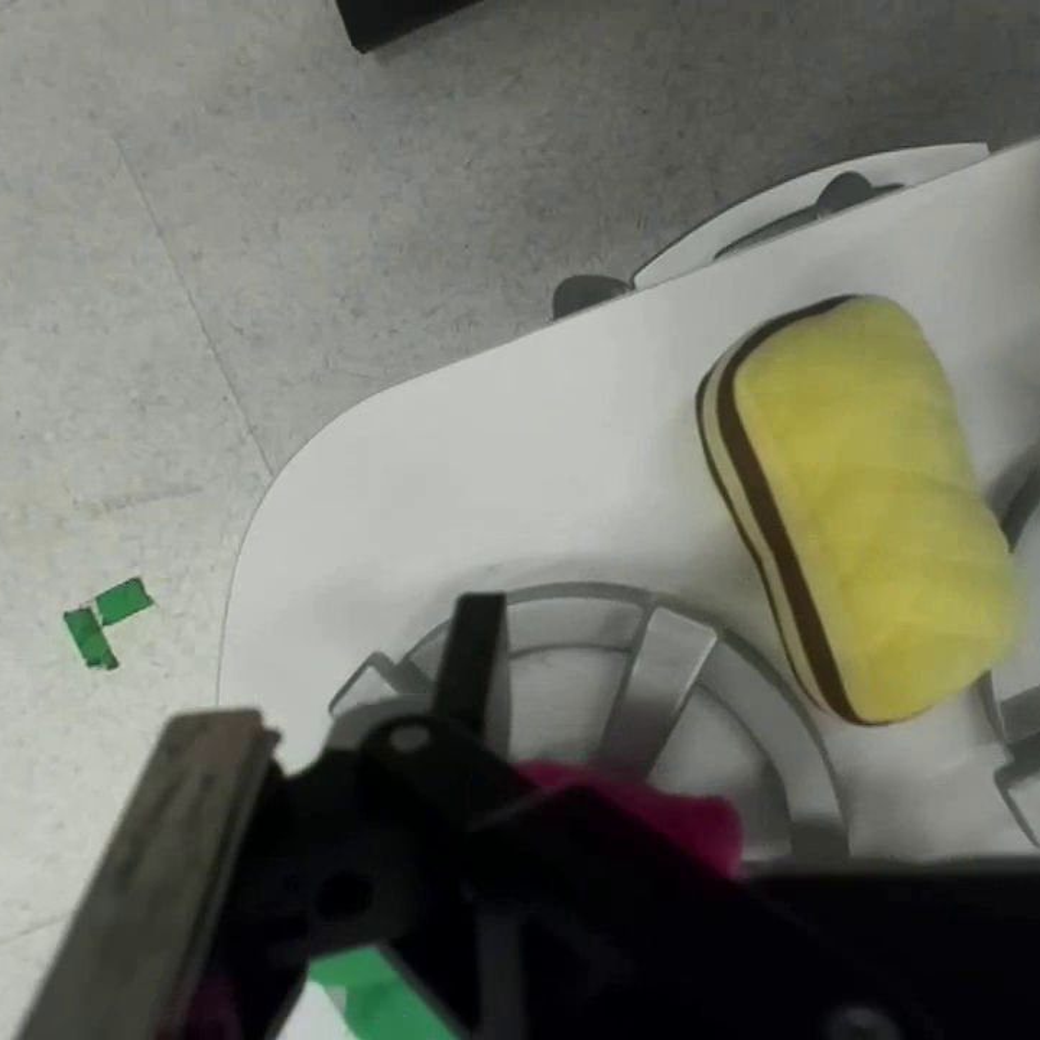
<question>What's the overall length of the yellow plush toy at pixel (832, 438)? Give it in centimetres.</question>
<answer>8.4 cm.</answer>
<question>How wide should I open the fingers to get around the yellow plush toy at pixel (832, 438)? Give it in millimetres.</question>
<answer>48 mm.</answer>
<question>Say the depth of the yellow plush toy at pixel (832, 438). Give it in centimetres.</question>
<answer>21.2 cm.</answer>
